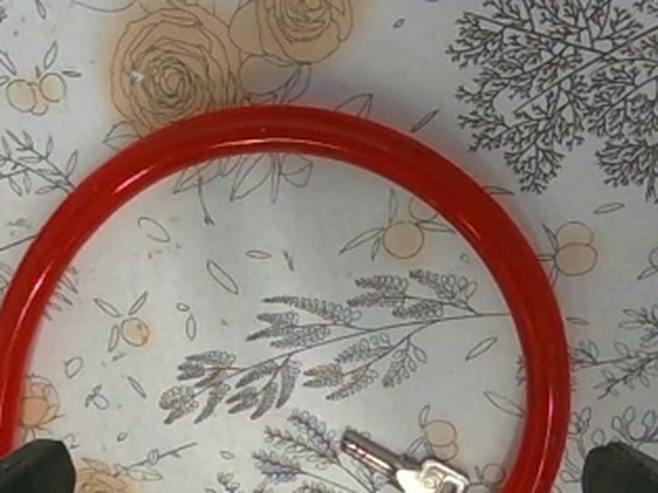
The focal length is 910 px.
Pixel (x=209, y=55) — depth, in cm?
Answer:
The image puts pixel (x=209, y=55) at a depth of 25.8 centimeters.
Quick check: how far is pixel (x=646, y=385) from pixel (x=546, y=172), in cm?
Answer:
Pixel (x=646, y=385) and pixel (x=546, y=172) are 6.7 centimeters apart.
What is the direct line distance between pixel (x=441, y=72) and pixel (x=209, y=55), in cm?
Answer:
From pixel (x=441, y=72) to pixel (x=209, y=55) it is 6.4 centimeters.
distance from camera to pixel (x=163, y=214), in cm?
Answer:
Relative to the camera, pixel (x=163, y=214) sits at a depth of 27.1 centimeters.
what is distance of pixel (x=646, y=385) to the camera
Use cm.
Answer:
The distance between the lens and pixel (x=646, y=385) is 25.2 centimeters.
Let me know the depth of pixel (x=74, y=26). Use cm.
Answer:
In camera coordinates, pixel (x=74, y=26) has a depth of 26.4 centimeters.
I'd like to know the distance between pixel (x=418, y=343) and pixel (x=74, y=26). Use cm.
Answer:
Taking depth into account, pixel (x=418, y=343) and pixel (x=74, y=26) are 13.3 centimeters apart.
